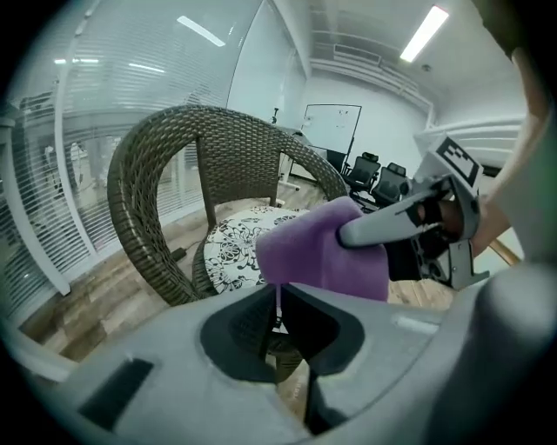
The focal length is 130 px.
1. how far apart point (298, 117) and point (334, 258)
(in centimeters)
335.5
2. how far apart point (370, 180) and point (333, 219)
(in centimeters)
274.1
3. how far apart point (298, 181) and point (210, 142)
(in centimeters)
290.3
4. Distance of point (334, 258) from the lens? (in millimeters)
119
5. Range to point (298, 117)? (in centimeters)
249.7
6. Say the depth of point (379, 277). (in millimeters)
101
